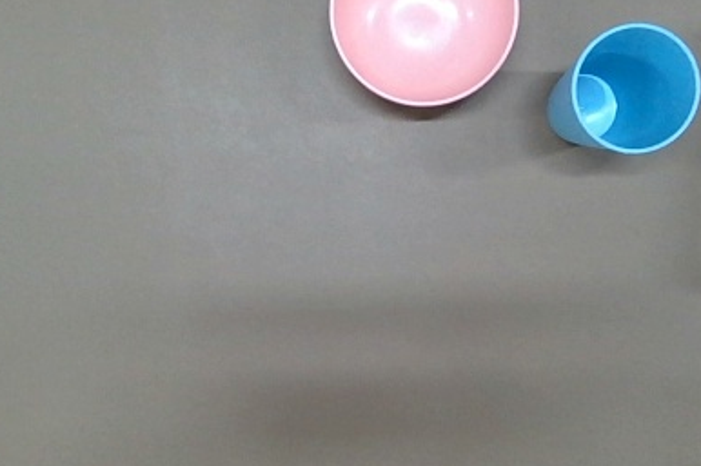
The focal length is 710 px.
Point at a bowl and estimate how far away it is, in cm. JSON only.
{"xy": [424, 2], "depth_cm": 53.9}
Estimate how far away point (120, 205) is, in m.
0.570
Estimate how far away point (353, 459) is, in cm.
57.9
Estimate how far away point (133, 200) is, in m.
0.569
